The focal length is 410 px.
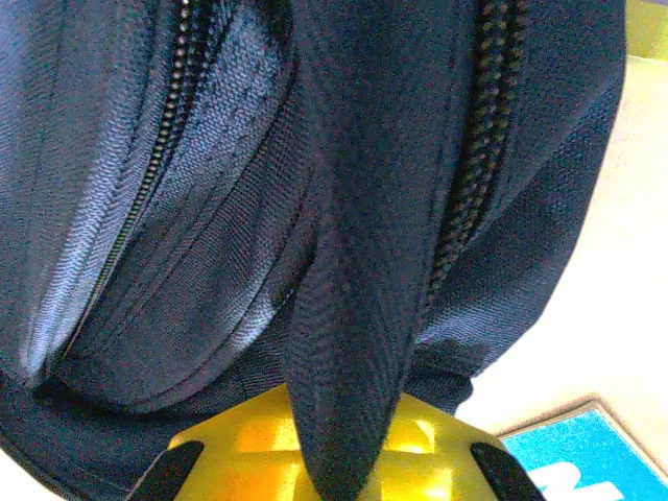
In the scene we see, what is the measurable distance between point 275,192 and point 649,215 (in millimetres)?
91

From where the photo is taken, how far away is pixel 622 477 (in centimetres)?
12.4

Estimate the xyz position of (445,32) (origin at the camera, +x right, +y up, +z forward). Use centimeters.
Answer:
(1.8, 3.4, 6.4)

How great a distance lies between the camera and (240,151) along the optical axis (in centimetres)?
9.7

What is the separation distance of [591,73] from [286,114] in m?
0.061

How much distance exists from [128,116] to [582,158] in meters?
0.101

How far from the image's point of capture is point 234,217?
0.104 metres

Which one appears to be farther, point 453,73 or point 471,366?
point 471,366

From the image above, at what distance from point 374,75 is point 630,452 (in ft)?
0.436

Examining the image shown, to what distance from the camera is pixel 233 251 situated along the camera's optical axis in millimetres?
107

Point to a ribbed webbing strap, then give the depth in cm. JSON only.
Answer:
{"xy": [350, 262], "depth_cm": 6.6}

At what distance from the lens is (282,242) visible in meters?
0.095

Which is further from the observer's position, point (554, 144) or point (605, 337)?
point (605, 337)

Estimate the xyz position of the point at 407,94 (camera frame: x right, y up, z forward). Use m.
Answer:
(0.012, 0.024, 0.064)

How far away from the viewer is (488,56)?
68 mm

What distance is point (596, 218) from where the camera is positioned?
105 millimetres

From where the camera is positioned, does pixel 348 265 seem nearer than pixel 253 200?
Yes

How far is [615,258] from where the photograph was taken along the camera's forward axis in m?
0.106
